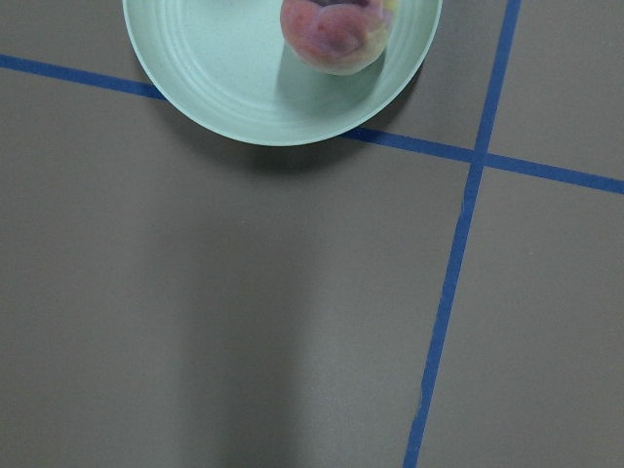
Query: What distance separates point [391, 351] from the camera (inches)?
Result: Its depth is about 13.8 inches.
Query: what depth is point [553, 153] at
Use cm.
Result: 34.1 centimeters, roughly.
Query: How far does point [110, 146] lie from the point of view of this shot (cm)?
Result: Approximately 35.5 centimeters.
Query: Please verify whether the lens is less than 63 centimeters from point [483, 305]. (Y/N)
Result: Y
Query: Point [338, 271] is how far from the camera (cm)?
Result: It's 35.0 centimeters away.
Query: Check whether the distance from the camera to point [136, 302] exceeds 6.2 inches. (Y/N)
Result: Y
